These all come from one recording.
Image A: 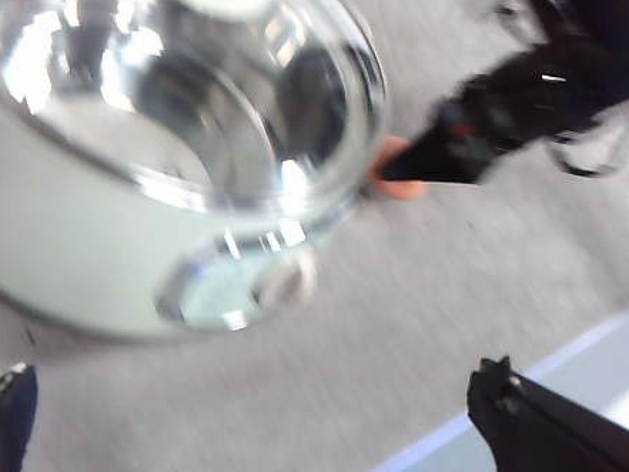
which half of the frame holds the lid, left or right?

Left

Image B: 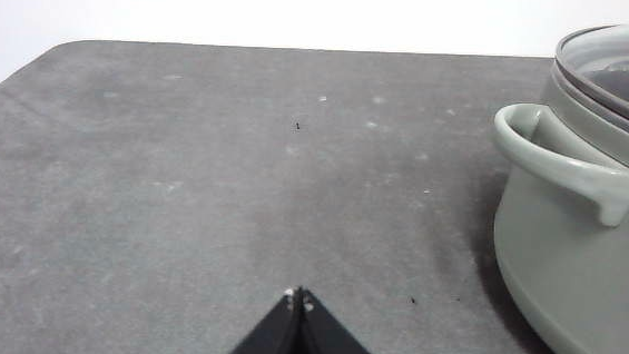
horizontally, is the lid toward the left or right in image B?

Right

